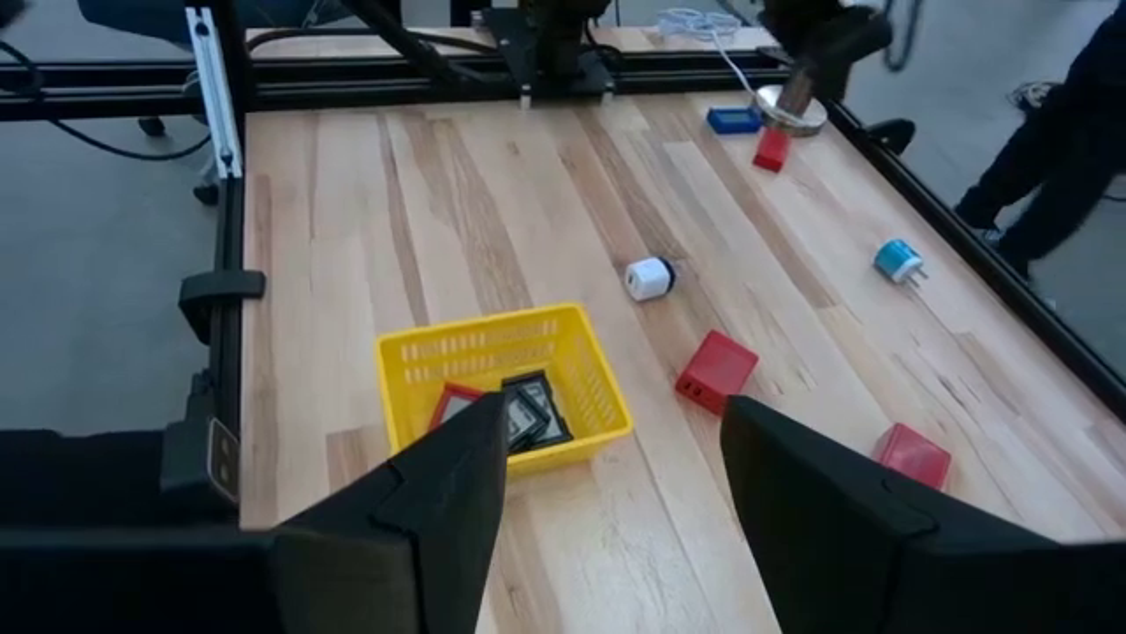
Compared to 0.8 in, is the red block at (722, 367) wider? Write 1 for yes and 0 for no.
1
How far is the red block at (722, 367) from where the picture was taken?
approximately 18 in
I'd like the distance from the camera to the yellow basket.
approximately 17 in
